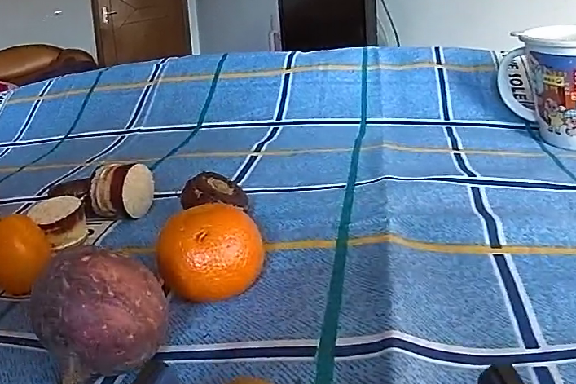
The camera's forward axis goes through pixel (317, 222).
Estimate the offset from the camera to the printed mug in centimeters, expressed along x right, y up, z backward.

(19.7, 11.9, -35.1)

